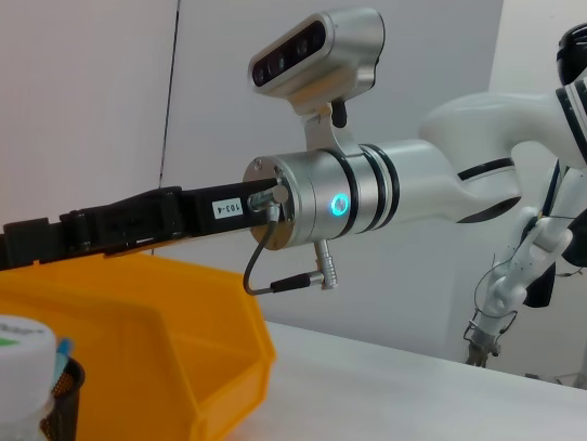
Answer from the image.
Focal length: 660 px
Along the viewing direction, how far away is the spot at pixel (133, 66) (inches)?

30.4

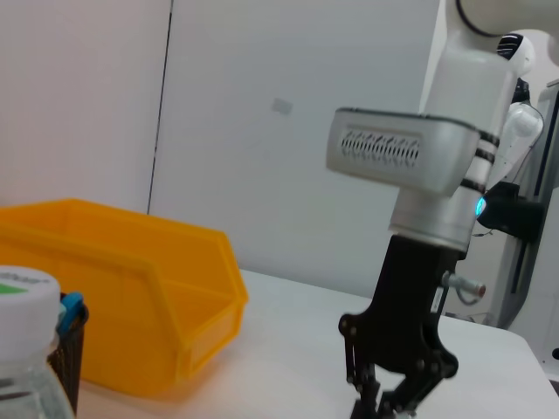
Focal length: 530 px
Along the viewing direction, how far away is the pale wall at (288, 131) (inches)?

32.2

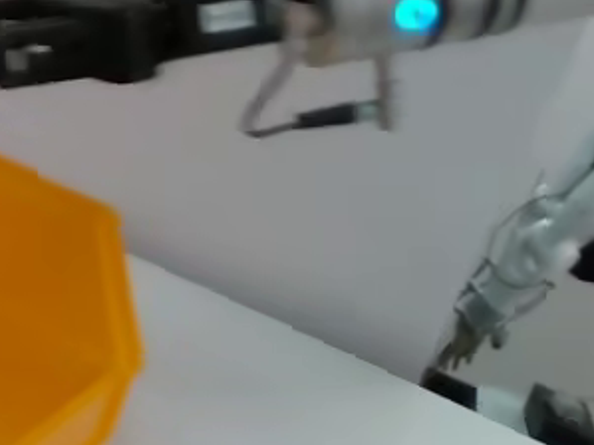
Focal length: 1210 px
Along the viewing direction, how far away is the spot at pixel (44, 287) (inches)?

20.3

